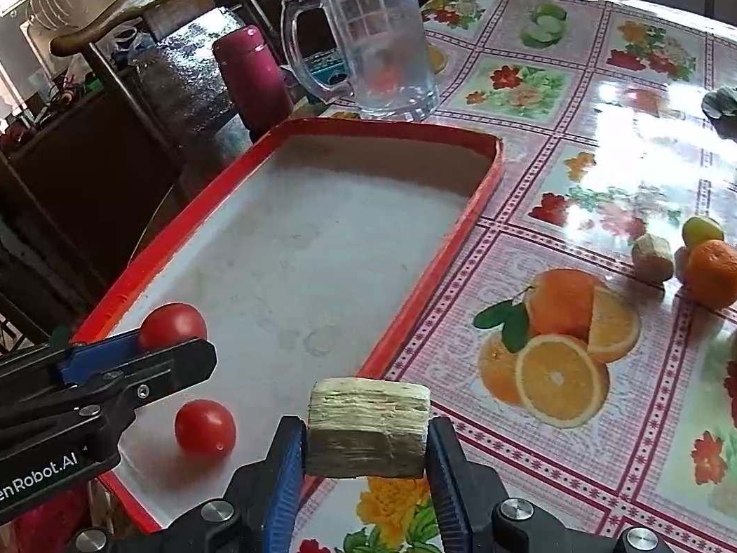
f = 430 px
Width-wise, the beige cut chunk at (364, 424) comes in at 3.1 cm.
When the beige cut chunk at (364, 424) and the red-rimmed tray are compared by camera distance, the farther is the red-rimmed tray.
